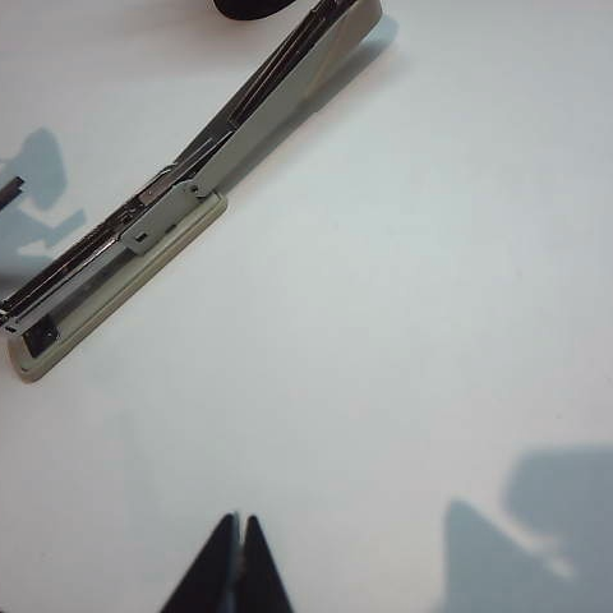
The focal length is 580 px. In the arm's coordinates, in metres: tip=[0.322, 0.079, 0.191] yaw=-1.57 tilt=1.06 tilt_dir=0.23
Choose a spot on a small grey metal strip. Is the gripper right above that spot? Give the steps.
Small grey metal strip: at (4, 198)
Spot straight below the gripper: (431, 574)
Gap right in the picture ≈ -0.231 m
Gap up in the picture ≈ 0.206 m
Picture right, in the arm's axes = (cos(yaw), sin(yaw)) = (cos(-1.57), sin(-1.57)) = (0.001, -1.000)
Picture up, in the arm's axes = (-sin(yaw), cos(yaw)) = (1.000, 0.001)
Move = gap right · picture right + gap up · picture up = -0.231 · (0.001, -1.000) + 0.206 · (1.000, 0.001) = (0.206, 0.231) m
Target = tip + move = (0.322, 0.079) + (0.206, 0.231) = (0.528, 0.310) m
Length of the move = √(0.206² + 0.231²) = 0.310 m
Lined up (within 0.02 m)? 0.310 ≥ 0.02, so no
